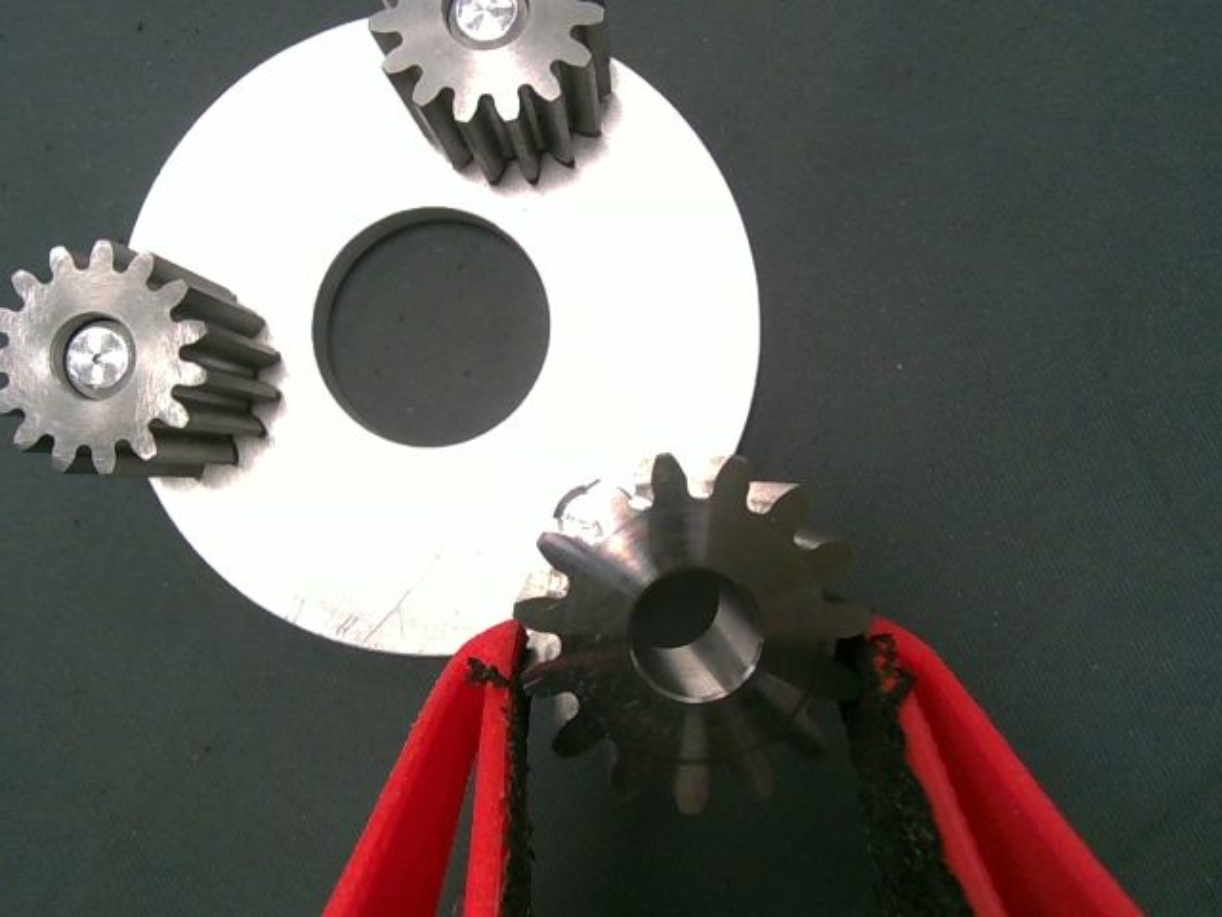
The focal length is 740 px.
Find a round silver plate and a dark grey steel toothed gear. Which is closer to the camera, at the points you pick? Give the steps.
Round silver plate: at (388, 545), depth: about 15.6 cm
Dark grey steel toothed gear: at (736, 660), depth: about 8.5 cm
Comparison: 8.5 < 15.6
Closer: dark grey steel toothed gear
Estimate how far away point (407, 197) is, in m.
0.159
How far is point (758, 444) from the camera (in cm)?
16.2
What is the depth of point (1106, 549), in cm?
16.0
